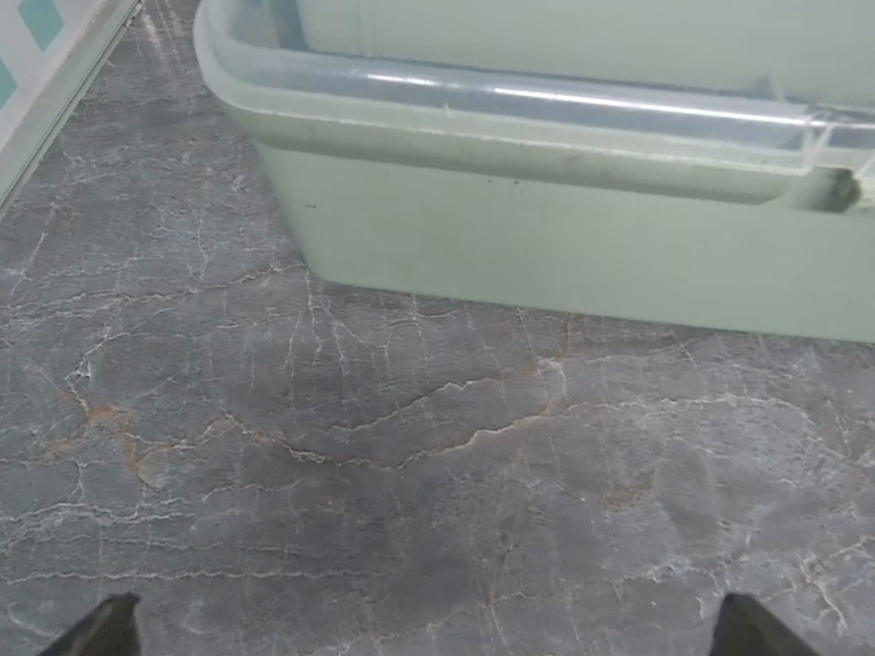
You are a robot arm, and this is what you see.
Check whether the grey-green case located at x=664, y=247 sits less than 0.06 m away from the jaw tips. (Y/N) N
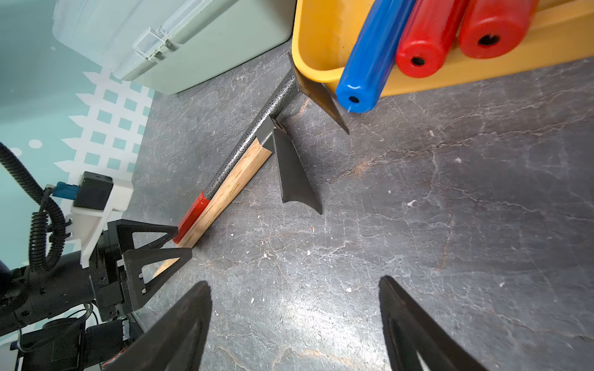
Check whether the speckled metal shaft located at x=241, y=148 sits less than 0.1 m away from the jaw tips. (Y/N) N
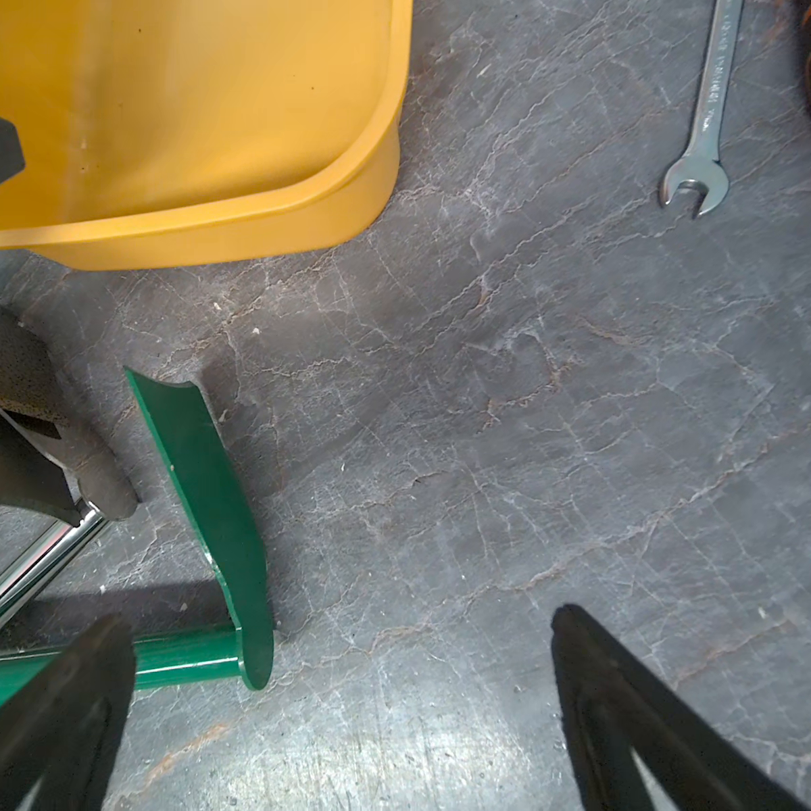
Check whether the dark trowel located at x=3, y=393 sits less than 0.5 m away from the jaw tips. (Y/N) Y
